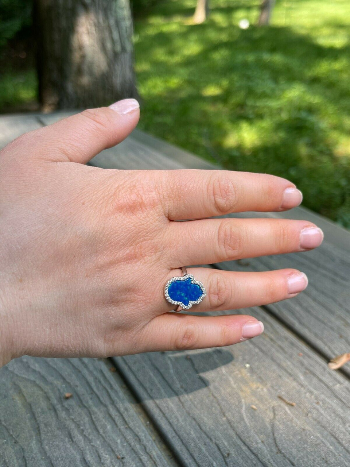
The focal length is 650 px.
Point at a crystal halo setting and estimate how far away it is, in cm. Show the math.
Pixel: (184, 291)
Opposite edges: (164, 289), (206, 293)
Span in pixels = sqrt((206 - 164)^2 + (293 - 289)^2) = 42 px
Actual span: about 1.9 cm
Depth = focal length * actual span / span in pixels = 650 * 1.9 / 42 = 29.4 cm
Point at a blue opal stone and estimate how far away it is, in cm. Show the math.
Pixel: (184, 291)
Opposite edges: (167, 290), (202, 293)
Span in pixels = sqrt((202 - 167)^2 + (293 - 290)^2) = 35 px
Actual span: about 1.6 cm
Depth = focal length * actual span / span in pixels = 650 * 1.6 / 35 = 29.7 cm
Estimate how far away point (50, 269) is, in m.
0.283
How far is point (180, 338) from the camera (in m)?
0.291
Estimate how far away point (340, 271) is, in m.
0.345
